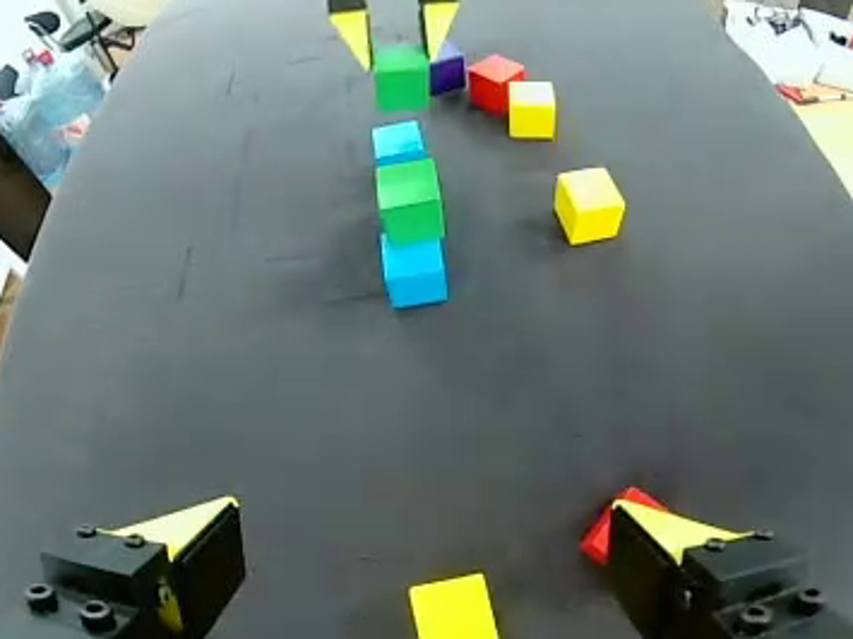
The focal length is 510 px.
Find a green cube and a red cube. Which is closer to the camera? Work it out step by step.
Green cube: pixel (412, 217), depth ≈ 24.2 cm
Red cube: pixel (491, 73), depth ≈ 32.7 cm
Compare the depths: 24.2 < 32.7
Closer: green cube
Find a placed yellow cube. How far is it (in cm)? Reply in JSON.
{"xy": [534, 106], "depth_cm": 30.6}
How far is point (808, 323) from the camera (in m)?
0.241
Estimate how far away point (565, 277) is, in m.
0.275
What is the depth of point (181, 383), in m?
0.271
